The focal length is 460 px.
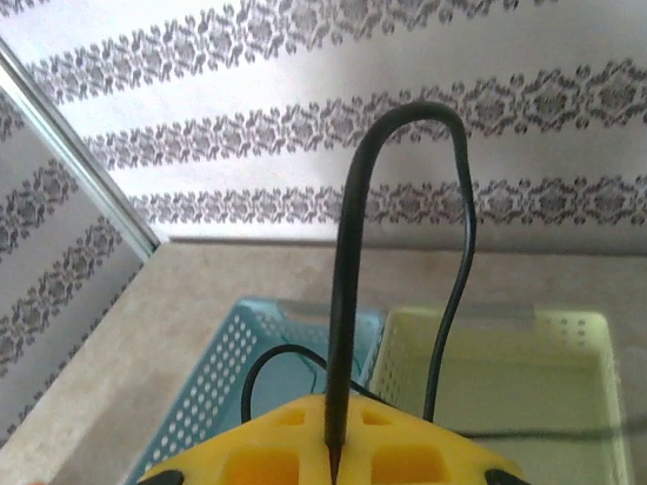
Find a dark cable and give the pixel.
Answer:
(349, 254)

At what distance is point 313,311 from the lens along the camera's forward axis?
0.55 metres

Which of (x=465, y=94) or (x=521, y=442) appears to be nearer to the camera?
(x=521, y=442)

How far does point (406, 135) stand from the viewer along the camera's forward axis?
56.3cm

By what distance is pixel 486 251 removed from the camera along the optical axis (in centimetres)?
64.1

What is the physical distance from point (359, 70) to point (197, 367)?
0.39 metres

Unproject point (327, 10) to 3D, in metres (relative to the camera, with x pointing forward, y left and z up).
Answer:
(0.488, -0.004, 0.245)

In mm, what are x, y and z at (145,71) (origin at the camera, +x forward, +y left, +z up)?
(641, 247, 237)

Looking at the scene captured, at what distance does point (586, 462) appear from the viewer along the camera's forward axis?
0.41 meters

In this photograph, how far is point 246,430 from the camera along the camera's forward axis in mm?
76

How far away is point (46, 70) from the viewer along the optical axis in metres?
0.71

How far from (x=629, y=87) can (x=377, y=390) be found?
374mm

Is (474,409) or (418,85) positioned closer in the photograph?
(474,409)

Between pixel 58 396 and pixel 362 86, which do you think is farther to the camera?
pixel 58 396

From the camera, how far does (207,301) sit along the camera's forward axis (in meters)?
0.75

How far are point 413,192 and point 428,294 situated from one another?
138 millimetres

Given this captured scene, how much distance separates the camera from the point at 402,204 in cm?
64.4

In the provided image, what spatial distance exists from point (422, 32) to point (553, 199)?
250 millimetres
